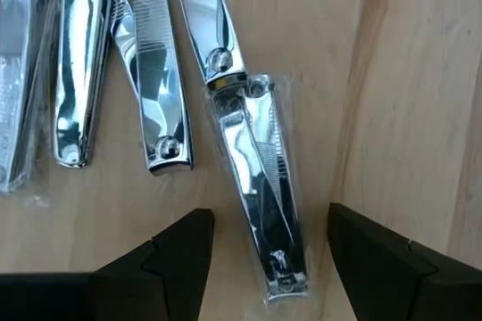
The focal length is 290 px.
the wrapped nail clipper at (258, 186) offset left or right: left: 0.5cm
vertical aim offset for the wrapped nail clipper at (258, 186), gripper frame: up: 1.3cm
